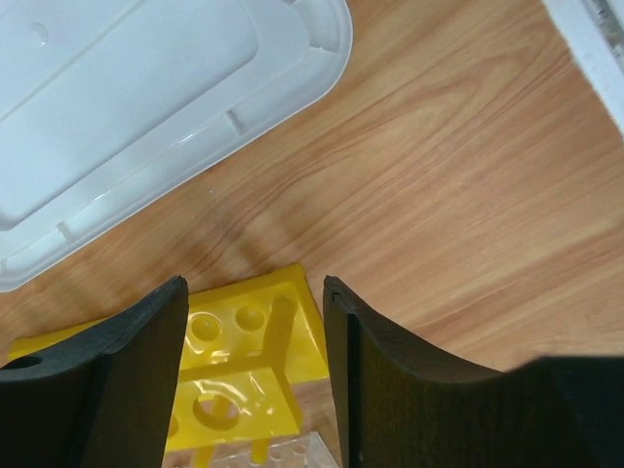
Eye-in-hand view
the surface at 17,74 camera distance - 223 millimetres
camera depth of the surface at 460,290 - 256 millimetres
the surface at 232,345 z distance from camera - 264 millimetres
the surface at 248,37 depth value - 210 millimetres
